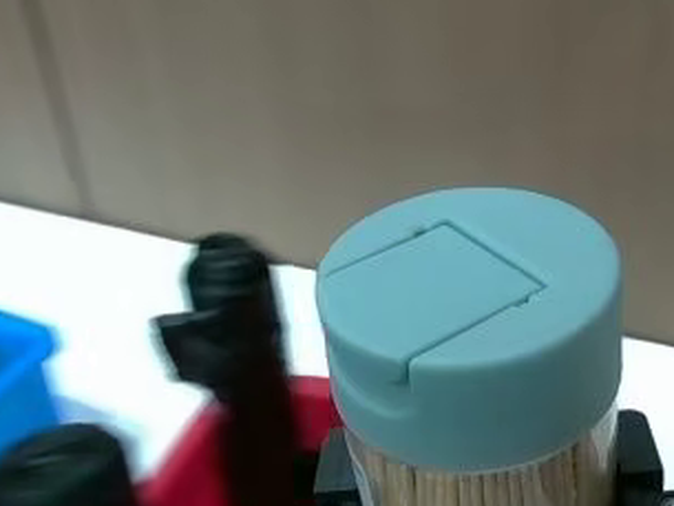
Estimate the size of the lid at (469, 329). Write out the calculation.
Actual span ≈ 4.1 cm
Endpoints: (323, 329), (619, 329)
Span in pixels = 619 - 323 = 296 px
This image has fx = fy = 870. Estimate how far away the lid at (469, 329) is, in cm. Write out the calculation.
Distance = focal length * actual span / span in pixels = 870 * 4.1 / 296 = 12.1 cm
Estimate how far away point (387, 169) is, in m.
0.556
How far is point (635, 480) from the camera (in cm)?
14.3
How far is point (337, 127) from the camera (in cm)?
55.5
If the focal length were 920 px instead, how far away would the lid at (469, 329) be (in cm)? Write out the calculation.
Distance = focal length * actual span / span in pixels = 920 * 4.1 / 296 = 12.7 cm
